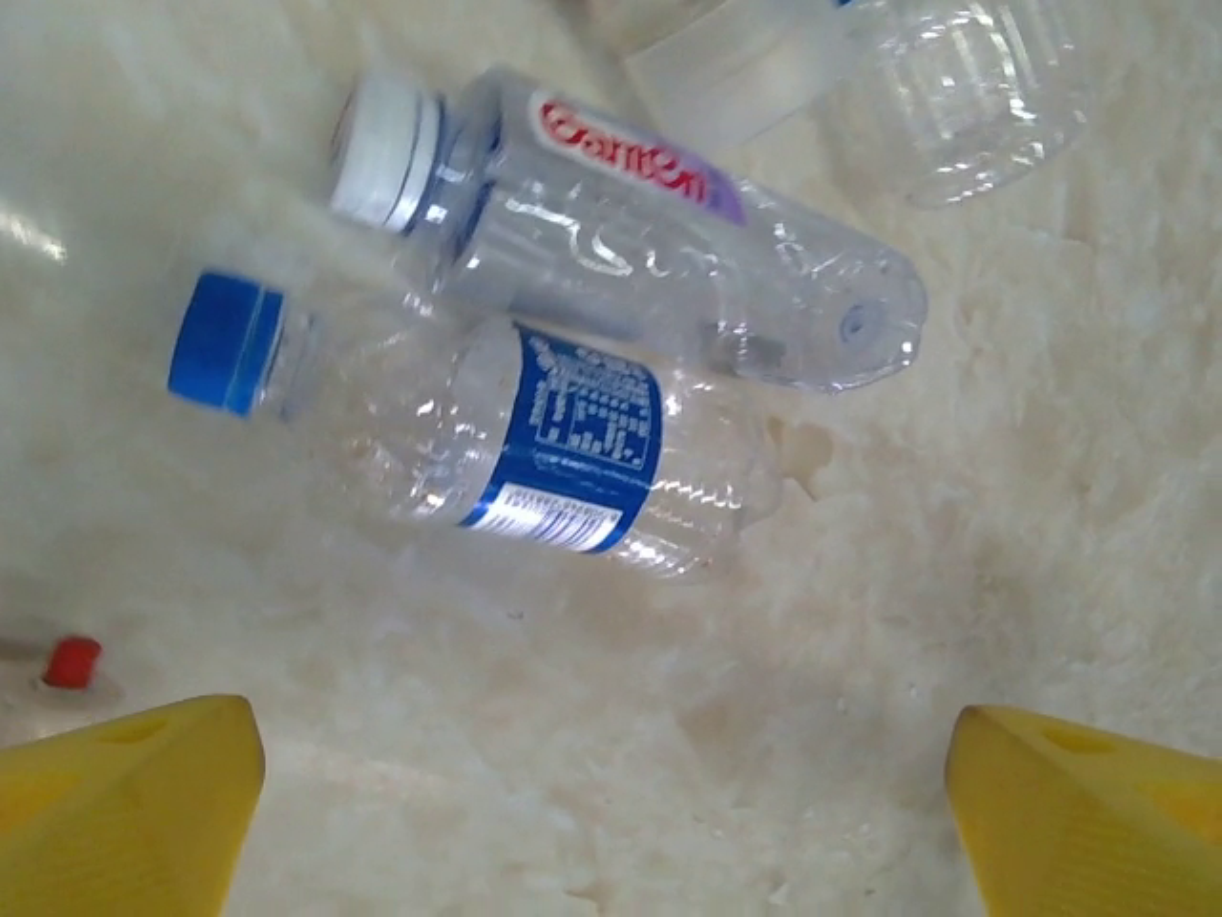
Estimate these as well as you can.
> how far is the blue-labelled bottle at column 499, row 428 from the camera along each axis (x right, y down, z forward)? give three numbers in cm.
(-2.3, -0.8, 17.2)
